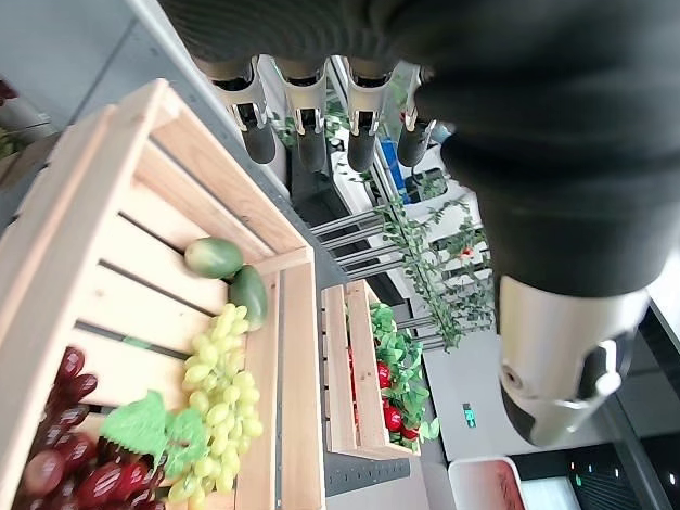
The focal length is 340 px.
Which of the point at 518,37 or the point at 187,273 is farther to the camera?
the point at 187,273

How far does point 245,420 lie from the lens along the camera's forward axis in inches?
15.76

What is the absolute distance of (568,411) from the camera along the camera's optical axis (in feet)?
0.267

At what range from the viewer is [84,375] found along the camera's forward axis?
0.280 m

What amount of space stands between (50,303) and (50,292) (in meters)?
0.010

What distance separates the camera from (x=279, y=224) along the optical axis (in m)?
0.528

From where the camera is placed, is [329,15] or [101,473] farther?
[101,473]

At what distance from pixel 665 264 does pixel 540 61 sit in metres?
0.044

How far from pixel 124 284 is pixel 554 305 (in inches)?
15.60

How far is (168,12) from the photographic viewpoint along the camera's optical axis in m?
0.077

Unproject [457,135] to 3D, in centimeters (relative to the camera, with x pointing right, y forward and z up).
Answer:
(2.2, 6.6, 2.3)

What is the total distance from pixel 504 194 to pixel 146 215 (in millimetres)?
433

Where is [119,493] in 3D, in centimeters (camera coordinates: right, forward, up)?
(-16.4, 24.6, -17.8)

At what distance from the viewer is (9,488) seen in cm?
14.5

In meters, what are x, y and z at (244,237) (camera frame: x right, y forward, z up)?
(-0.146, 0.523, 0.027)

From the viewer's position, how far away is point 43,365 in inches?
6.83

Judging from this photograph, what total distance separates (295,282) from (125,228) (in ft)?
0.799

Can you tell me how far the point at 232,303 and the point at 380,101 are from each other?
0.395 metres

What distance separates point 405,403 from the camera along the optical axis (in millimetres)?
883

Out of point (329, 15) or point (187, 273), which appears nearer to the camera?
point (329, 15)

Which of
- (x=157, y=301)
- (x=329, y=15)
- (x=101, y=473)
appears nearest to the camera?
(x=329, y=15)

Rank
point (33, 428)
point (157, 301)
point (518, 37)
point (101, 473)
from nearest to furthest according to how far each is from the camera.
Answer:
point (518, 37), point (33, 428), point (101, 473), point (157, 301)

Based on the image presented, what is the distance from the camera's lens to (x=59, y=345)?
18.1 cm
